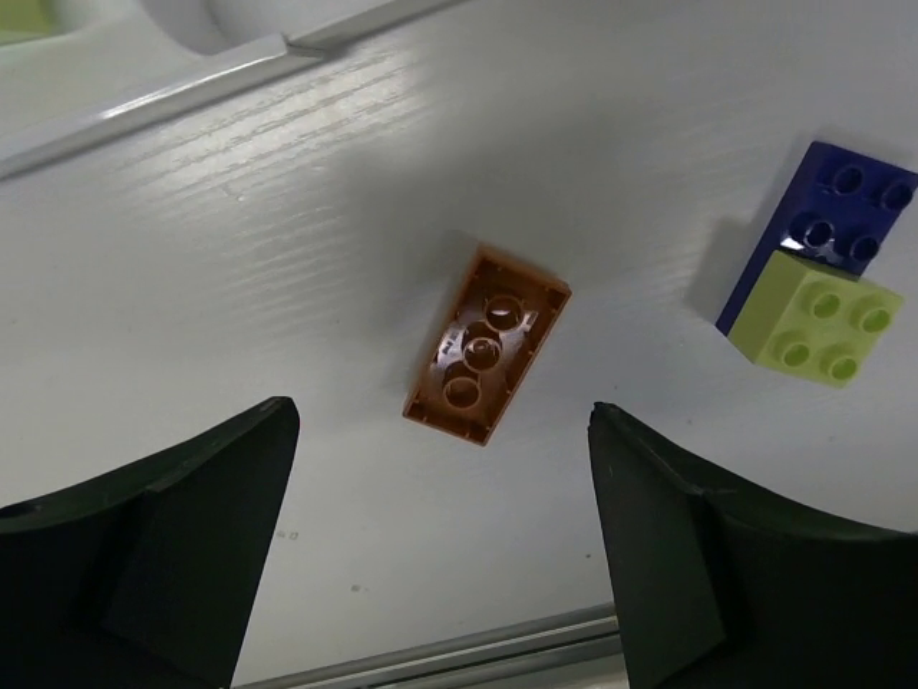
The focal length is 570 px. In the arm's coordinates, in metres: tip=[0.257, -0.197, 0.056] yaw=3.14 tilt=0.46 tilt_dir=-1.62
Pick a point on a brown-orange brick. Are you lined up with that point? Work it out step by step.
Brown-orange brick: pixel (488, 346)
Where the gripper would land: (438, 349)
Offset right in the picture ≈ 0.017 m
Offset up in the picture ≈ 0.001 m
Picture right, in the arm's axes = (cos(yaw), sin(yaw)) = (cos(3.14), sin(3.14)) = (-1.000, 0.002)
Picture up, in the arm's axes = (-sin(yaw), cos(yaw)) = (-0.002, -1.000)
Move = offset right × picture right + offset up × picture up = 0.017 × (-1.000, 0.002) + 0.001 × (-0.002, -1.000) = (-0.017, -0.001) m
New position = tip + move = (0.257, -0.197) + (-0.017, -0.001) = (0.240, -0.198) m
Distance to move = √((-0.017)² + (-0.001)²) = 0.017 m
Lined up (within 0.02 m)? 0.017 < 0.02, so yes
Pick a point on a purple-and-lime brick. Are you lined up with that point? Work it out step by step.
Purple-and-lime brick: pixel (818, 267)
Where the gripper would land: (438, 349)
Offset right in the picture ≈ 0.112 m
Offset up in the picture ≈ 0.031 m
Picture right, in the arm's axes = (cos(yaw), sin(yaw)) = (cos(3.14), sin(3.14)) = (-1.000, 0.002)
Picture up, in the arm's axes = (-sin(yaw), cos(yaw)) = (-0.002, -1.000)
Move = offset right × picture right + offset up × picture up = 0.112 × (-1.000, 0.002) + 0.031 × (-0.002, -1.000) = (-0.112, -0.031) m
New position = tip + move = (0.257, -0.197) + (-0.112, -0.031) = (0.145, -0.228) m
Distance to move = √((-0.112)² + (-0.031)²) = 0.116 m
Lined up (within 0.02 m)? 0.116 ≥ 0.02, so no
